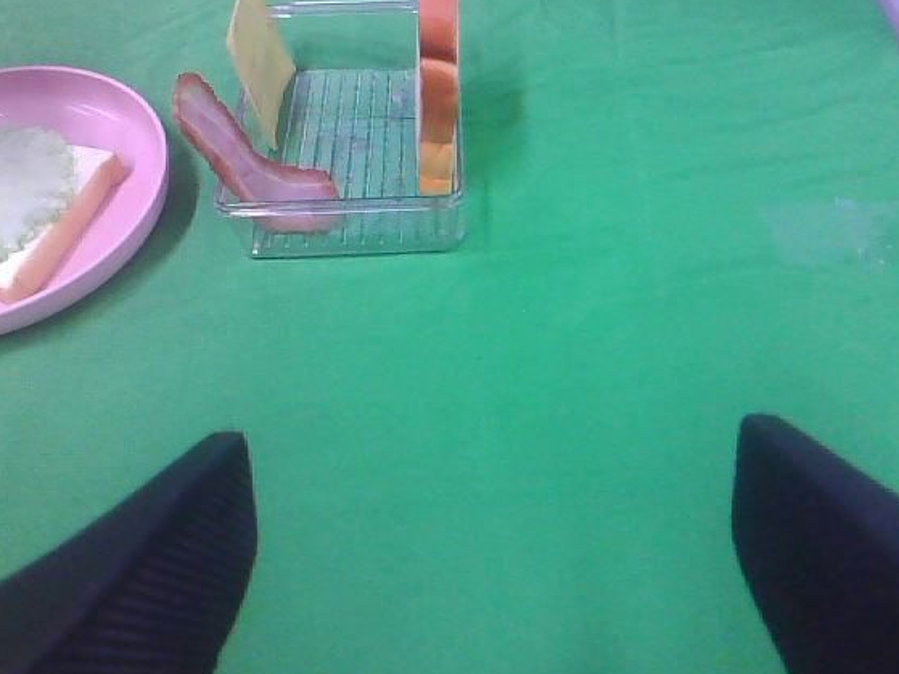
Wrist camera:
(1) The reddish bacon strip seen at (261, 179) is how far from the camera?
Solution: 447mm
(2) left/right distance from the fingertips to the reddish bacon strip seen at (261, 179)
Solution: 117mm to the left
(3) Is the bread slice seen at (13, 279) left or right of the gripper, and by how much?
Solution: 239mm to the left
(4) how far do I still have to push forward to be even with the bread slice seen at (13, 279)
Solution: 297mm
